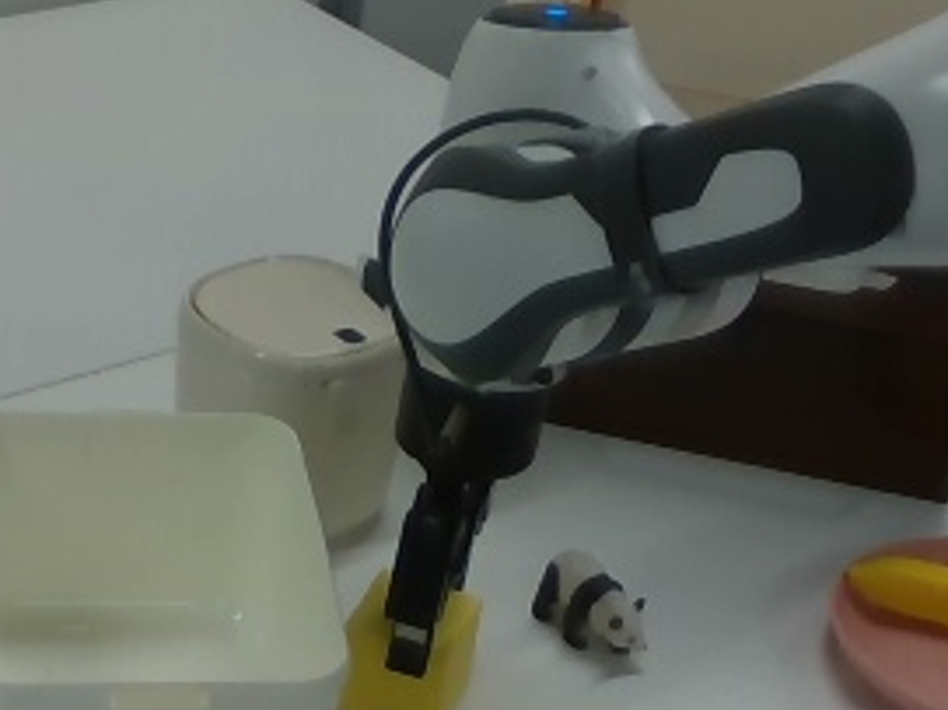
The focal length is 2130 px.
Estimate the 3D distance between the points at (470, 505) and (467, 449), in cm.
4.6
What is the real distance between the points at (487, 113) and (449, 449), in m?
0.17
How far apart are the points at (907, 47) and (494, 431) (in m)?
0.34
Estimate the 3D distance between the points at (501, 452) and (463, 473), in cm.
2.2
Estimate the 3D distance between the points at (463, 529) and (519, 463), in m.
0.05
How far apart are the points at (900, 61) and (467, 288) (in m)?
0.20
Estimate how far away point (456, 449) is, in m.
1.06
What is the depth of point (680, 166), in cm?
80.5
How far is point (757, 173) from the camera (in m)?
0.78
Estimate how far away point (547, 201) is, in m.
0.85
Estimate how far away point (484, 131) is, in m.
0.98
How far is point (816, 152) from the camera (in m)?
0.76
